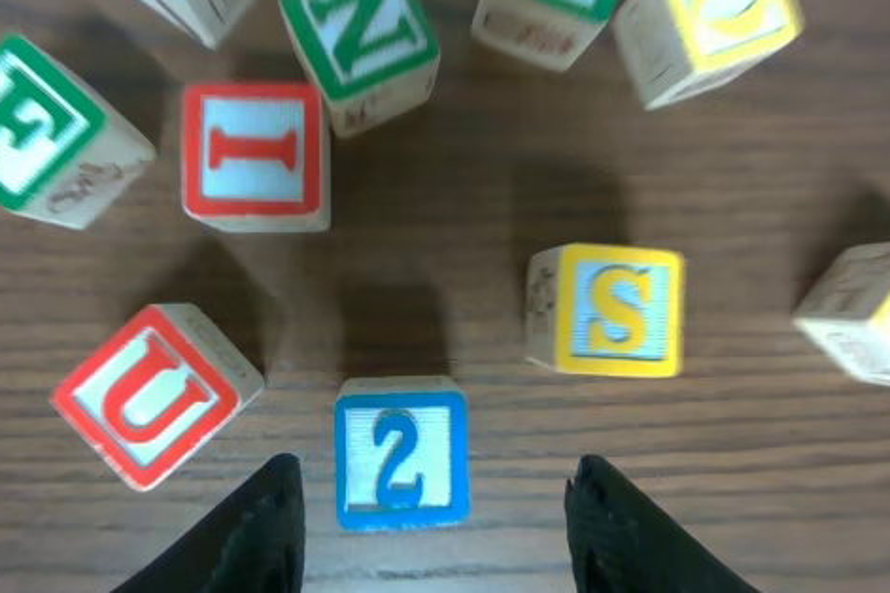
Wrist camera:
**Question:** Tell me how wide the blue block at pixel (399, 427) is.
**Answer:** Probably around 2.9 centimetres.

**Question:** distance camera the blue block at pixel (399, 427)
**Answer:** About 13.7 centimetres.

